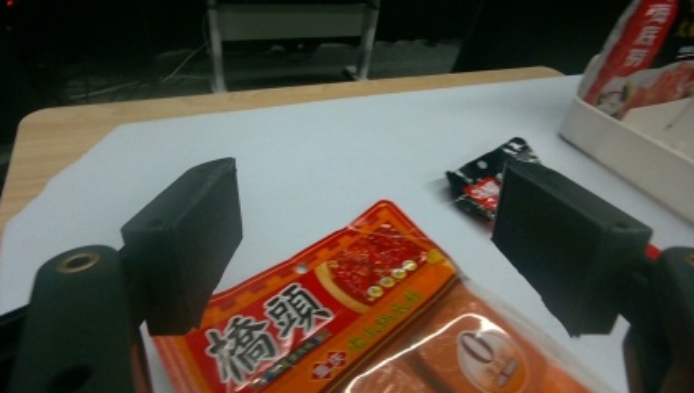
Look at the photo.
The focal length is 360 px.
* **which farther the white table cover located at (328,148) or the orange snack pack located at (369,326):** The white table cover
* **which farther the small black-and-red packet located at (482,180) or pixel (333,315):** The small black-and-red packet located at (482,180)
* **which farther pixel (650,218) or pixel (143,23):** Pixel (143,23)
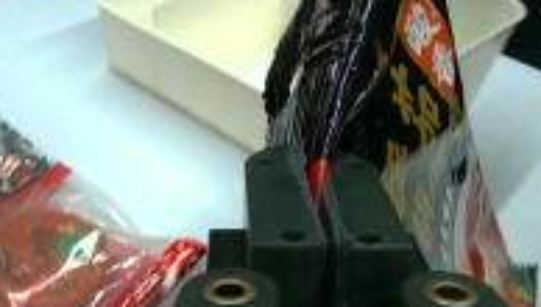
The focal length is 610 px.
* **which farther the bin located at (191,6) or the pouch located at (380,57):** The bin
* **which farther pixel (23,9) or pixel (48,107):** Pixel (23,9)
* **which farther pixel (65,1) or pixel (238,96):** Pixel (65,1)
